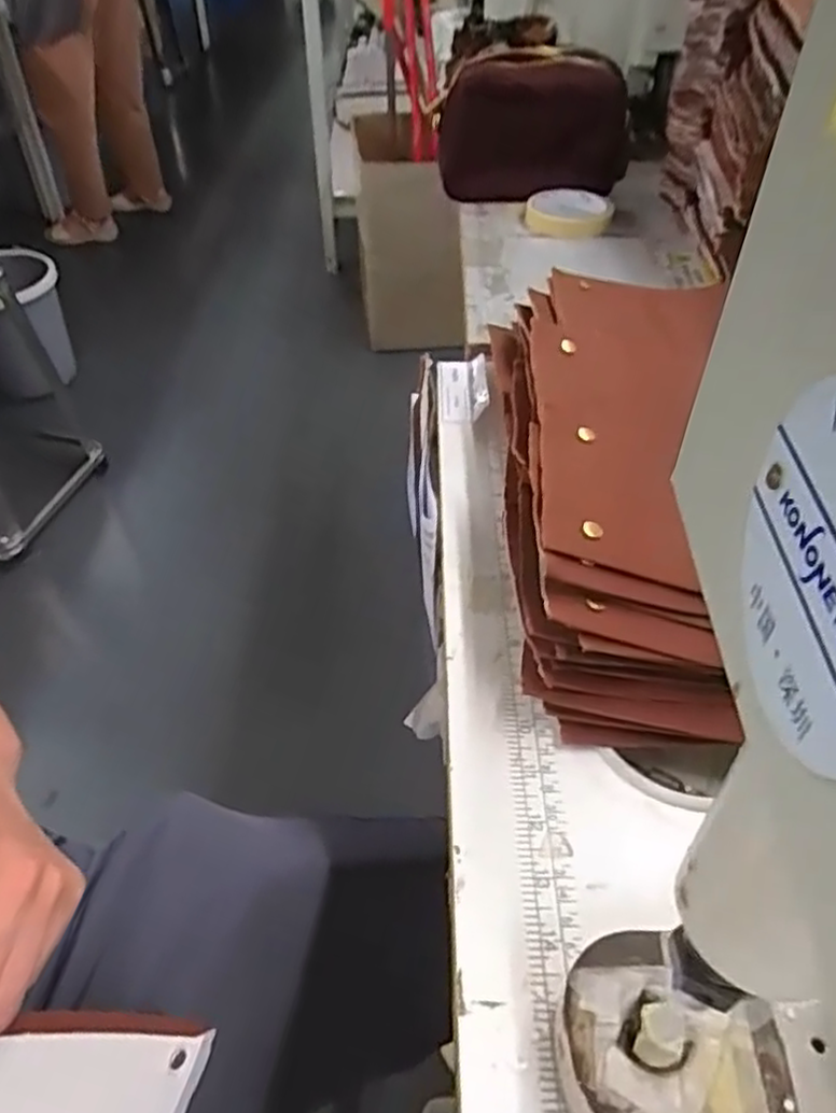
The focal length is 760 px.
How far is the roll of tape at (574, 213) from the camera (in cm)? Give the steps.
Opposite edges: (524, 211), (612, 216)
Actual size ~ 9.7 cm
Size in the image = sqrt((612 - 524)**2 + (216 - 211)**2) = 88 px
Depth = focal length * actual size / size in the image = 760 * 9.7 / 88 = 83.8 cm
